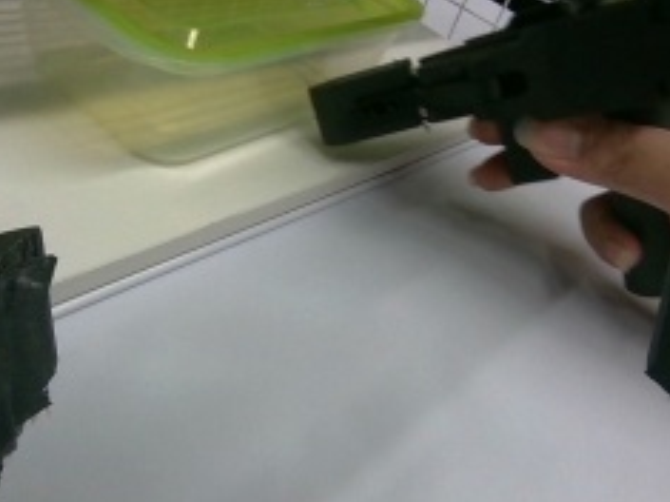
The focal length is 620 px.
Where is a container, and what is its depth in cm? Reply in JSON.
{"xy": [175, 55], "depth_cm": 18.3}
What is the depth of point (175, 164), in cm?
22.1
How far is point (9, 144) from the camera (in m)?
0.203
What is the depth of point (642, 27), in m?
0.178
